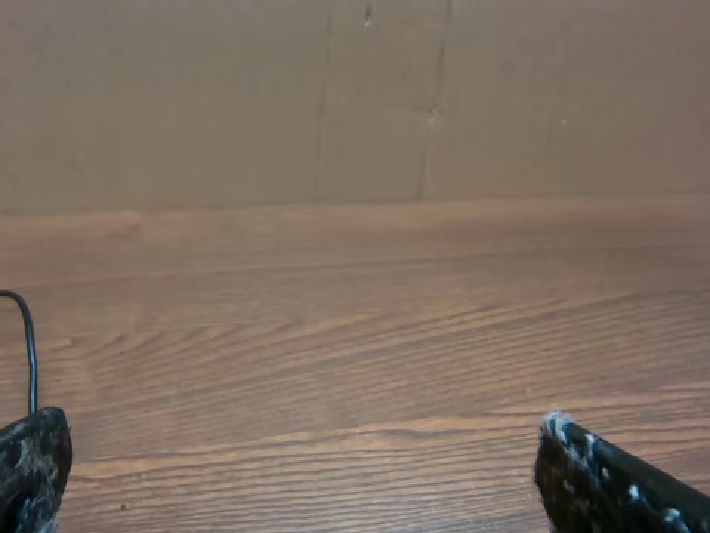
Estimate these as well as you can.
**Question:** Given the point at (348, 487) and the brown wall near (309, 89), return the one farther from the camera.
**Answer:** The brown wall near (309, 89)

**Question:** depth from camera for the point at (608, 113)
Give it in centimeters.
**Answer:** 69.9 cm

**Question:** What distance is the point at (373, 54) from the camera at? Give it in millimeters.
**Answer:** 571 mm

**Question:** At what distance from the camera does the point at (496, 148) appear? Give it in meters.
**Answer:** 0.677 m

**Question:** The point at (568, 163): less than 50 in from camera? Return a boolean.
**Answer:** True

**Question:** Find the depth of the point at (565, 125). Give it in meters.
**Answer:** 0.690 m

